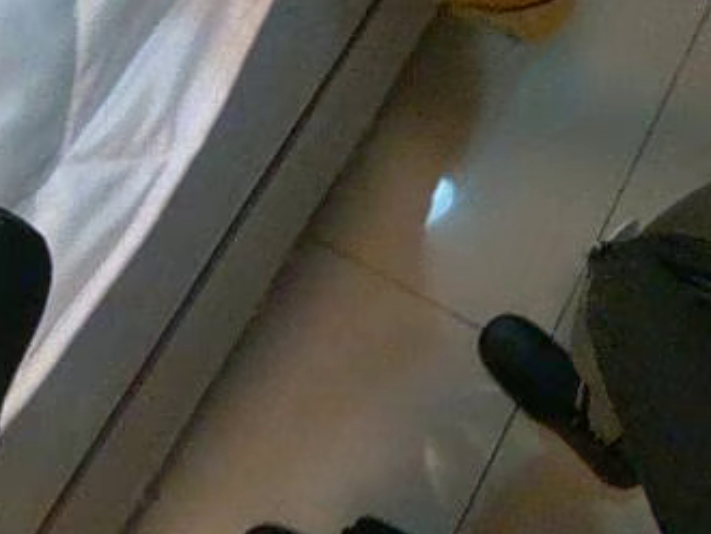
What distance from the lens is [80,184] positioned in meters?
0.347

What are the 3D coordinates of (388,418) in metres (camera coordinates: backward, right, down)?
(-0.830, 0.027, 0.138)

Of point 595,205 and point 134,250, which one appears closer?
point 134,250

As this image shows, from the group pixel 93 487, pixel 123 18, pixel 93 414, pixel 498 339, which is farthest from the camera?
pixel 498 339

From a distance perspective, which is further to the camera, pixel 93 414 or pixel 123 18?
pixel 93 414

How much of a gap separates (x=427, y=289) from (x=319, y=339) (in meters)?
0.115

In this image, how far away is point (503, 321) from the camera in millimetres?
843

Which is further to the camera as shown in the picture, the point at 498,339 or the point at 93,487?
the point at 498,339

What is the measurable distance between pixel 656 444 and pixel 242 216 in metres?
0.515

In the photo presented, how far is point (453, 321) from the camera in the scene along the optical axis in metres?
0.863

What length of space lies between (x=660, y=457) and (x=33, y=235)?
0.070 metres

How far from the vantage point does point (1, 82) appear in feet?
1.014

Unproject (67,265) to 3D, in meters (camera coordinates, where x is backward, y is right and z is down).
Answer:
(-0.349, -0.117, 0.000)

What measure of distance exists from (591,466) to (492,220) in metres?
0.241

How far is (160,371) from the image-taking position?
1.964 ft

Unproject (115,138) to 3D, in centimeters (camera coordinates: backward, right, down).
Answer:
(-35.5, -10.0, -5.3)

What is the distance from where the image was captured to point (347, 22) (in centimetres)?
58.8

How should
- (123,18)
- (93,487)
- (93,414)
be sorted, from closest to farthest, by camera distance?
1. (123,18)
2. (93,414)
3. (93,487)

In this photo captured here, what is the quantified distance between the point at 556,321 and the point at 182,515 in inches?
15.29

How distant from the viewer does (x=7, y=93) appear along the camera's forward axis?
31.2cm

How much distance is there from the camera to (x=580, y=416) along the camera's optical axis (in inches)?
31.31

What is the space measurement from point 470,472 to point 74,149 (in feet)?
1.866

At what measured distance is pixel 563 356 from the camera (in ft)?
2.705
